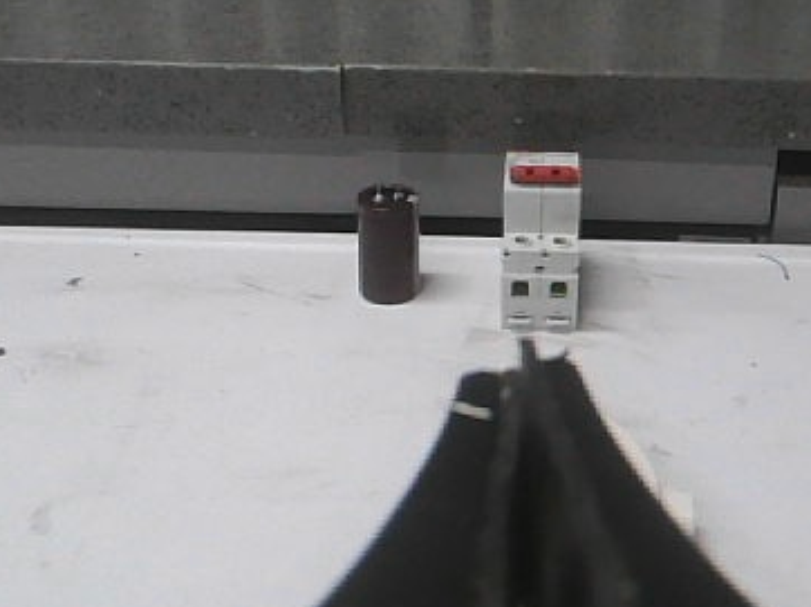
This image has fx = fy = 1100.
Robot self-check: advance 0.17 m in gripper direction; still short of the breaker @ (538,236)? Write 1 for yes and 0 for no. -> 1
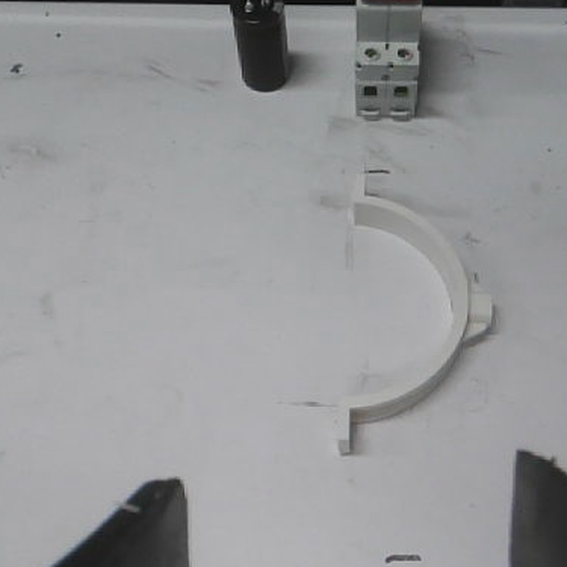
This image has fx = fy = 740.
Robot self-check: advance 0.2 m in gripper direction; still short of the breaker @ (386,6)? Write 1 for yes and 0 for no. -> 1
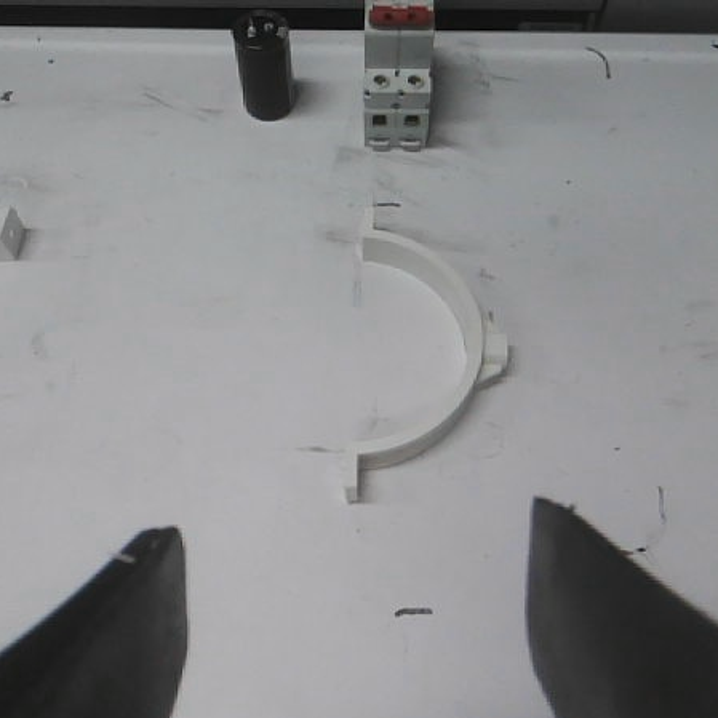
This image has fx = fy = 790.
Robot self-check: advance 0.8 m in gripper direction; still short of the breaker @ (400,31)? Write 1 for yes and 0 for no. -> 0
